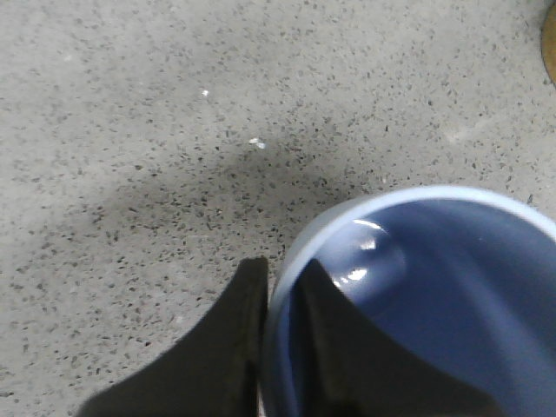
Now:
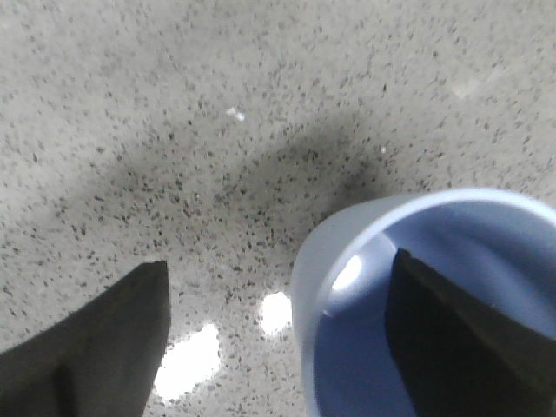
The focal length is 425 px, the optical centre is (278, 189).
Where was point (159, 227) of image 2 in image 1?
[183, 237]
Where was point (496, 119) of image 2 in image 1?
[482, 160]
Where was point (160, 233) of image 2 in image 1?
[184, 243]
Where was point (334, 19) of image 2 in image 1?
[344, 69]
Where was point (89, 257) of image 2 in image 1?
[118, 261]
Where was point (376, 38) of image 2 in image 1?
[380, 87]
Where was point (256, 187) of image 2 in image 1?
[272, 207]
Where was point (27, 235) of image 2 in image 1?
[66, 238]
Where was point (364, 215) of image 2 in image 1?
moved
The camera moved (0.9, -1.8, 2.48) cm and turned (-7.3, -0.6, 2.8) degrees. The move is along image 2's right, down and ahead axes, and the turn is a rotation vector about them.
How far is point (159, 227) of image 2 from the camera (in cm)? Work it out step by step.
In image 1: (183, 237)
Lens distortion: small
Without the rotation = (183, 237) rotated by (7.3, 0.6, -2.8) degrees = (189, 187)
Shift in y = 187 − 227 = -40 px
Pixels from centre = 187 − 189 = -2 px
Depth = (focal length × move down − pixels from centre × move ahead) ÷ shift = (425 × (-1.8) − (-2) × 2.48) ÷ (-40) = (-765 − (-4.96)) ÷ (-40) = -760.04 ÷ (-40) = 19.0 cm
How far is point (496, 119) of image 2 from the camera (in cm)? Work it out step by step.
In image 1: (482, 160)
Lens distortion: small
Without the rotation = (482, 160) rotated by (7.3, 0.6, -2.8) degrees = (488, 94)
Shift in y = 94 − 119 = -25 px
Pixels from centre = 94 − 189 = -95 px
Depth = (focal length × move down − pixels from centre × move ahead) ÷ shift = (425 × (-1.8) − (-95) × 2.48) ÷ (-25) = (-765 − (-235.6)) ÷ (-25) = -529.4 ÷ (-25) = 21.2 cm
